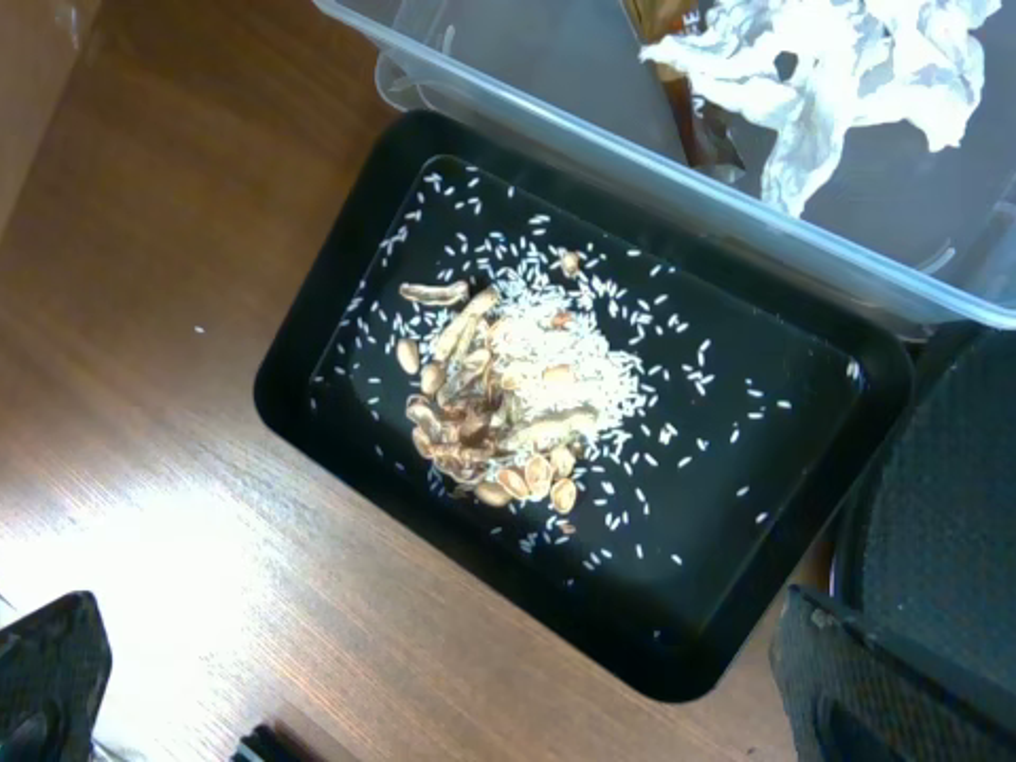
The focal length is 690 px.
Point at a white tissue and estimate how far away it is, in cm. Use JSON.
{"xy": [890, 53], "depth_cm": 27.8}
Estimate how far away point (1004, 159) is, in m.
0.297
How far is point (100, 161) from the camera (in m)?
0.473
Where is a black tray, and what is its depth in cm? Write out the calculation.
Pixel: (659, 612)
Endpoints: (311, 273), (811, 537)
Size in the image = √((811 - 311)² + (537 - 273)²) = 565 px
Physical size ≈ 28.1 cm
Depth = focal length · physical size / size in the image = 690 · 28.1 / 565 = 34.3 cm
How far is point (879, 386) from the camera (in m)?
0.304
